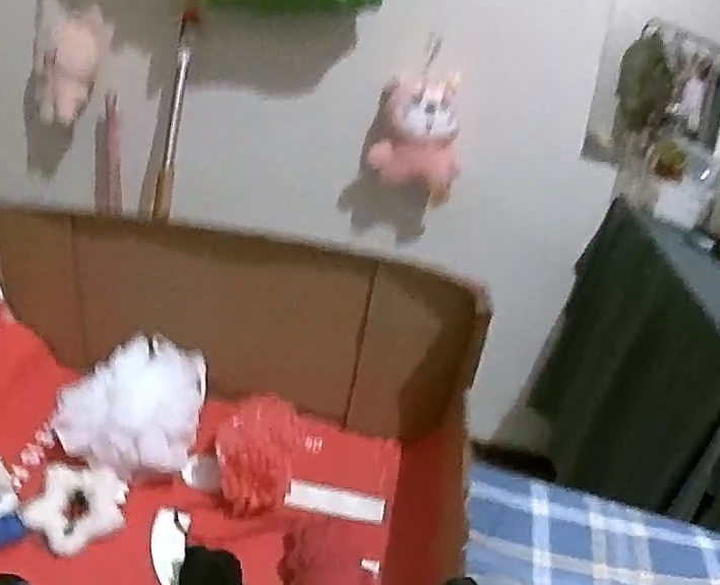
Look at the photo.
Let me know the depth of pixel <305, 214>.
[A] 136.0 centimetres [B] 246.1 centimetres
[A]
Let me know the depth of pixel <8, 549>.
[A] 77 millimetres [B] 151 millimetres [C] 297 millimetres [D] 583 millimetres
[C]
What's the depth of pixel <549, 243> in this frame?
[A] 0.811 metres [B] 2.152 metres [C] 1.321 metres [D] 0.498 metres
[C]
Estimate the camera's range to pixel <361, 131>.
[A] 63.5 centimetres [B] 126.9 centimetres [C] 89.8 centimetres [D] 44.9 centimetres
[B]
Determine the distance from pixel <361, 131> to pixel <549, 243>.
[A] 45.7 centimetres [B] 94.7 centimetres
[A]
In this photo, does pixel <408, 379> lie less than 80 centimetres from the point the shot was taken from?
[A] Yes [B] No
[A]
